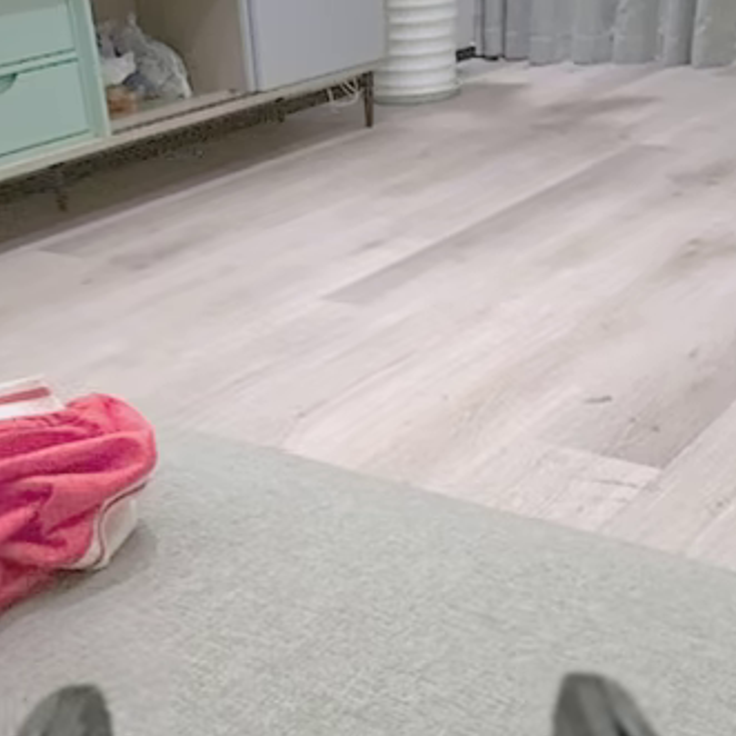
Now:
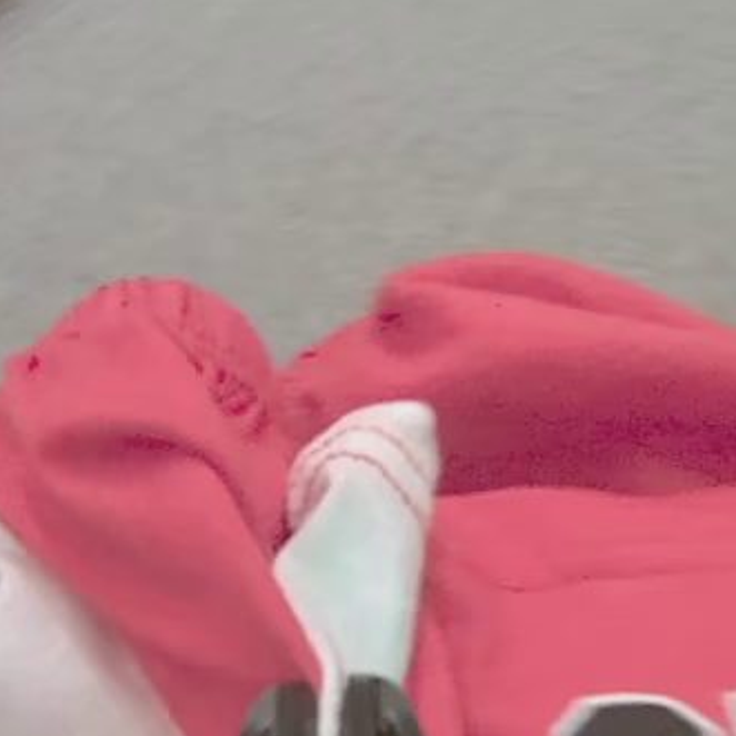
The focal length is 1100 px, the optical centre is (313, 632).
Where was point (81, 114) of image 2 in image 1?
[201, 675]
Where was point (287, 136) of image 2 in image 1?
[374, 725]
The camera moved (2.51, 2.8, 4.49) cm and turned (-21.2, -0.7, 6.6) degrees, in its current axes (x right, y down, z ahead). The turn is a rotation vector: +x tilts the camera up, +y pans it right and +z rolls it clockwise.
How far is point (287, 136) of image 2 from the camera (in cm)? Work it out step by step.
Same point in image 1: (374, 725)
Lens distortion: small
Without the rotation = (374, 725) rotated by (21.2, 0.7, -6.6) degrees = (377, 301)
Shift in y = 301 - 136 = 165 px
Pixels from centre = 301 - 632 = -331 px
Depth = (focal length * move down - pixels from centre * move ahead) / shift = (1100 * 2.8 - (-331) * 4.49) / 165 = (3080 - (-1486.19)) / 165 = 4566.19 / 165 = 27.7 cm
